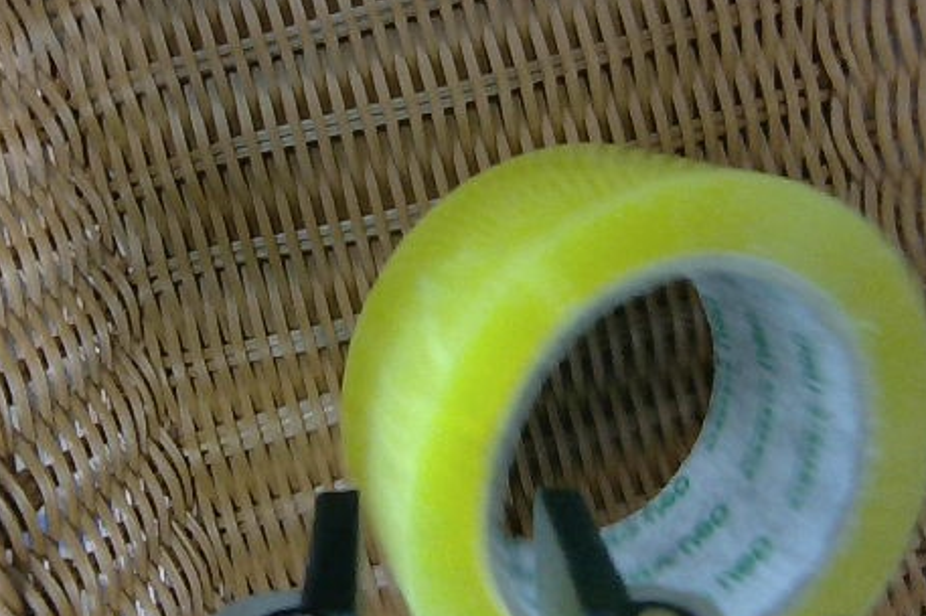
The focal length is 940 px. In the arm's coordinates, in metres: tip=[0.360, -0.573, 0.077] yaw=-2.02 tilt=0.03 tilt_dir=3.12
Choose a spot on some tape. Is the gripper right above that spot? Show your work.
Tape: at (783, 521)
Where the gripper would land: (444, 556)
Gap right in the image ~ 0.076 m
Gap up in the image ~ -0.015 m (measured parallel to the ground, though from here the point appears above the landing spot)
Image right, in the arm's axes = (cos(yaw), sin(yaw)) = (cos(-2.02), sin(-2.02)) = (-0.434, -0.901)
Image up, in the arm's axes = (-sin(yaw), cos(yaw)) = (0.901, -0.434)
Move = gap right * image right + gap up * image up = 0.076 * (-0.434, -0.901) + (-0.015) * (0.901, -0.434) = (-0.046, -0.062) m
Target = tip + move = (0.360, -0.573) + (-0.046, -0.062) = (0.314, -0.635) m
Distance to move = sqrt((-0.046)**2 + (-0.062)**2) = 0.077 m
Lined up (within 0.02 m)? 0.077 >= 0.02, so no
